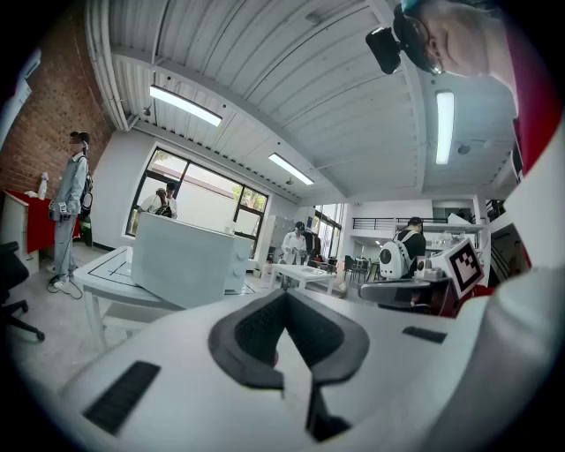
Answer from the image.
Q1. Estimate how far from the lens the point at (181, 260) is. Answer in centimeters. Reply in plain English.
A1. Somewhere near 32 centimeters.

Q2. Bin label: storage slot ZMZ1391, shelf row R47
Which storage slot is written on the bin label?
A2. ZMZ1391

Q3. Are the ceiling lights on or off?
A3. They are on.

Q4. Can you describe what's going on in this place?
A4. This is a bright workshop or lab seen through a fisheye lens, with a gripper in the foreground and several people standing around white tables. There is a brick wall on the left, large windows at the back, and a white corrugated ceiling with long lights. Someone wearing a device on their head leans in at the top right.

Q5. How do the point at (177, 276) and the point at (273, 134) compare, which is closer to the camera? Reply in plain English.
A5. Closer: the point at (177, 276)

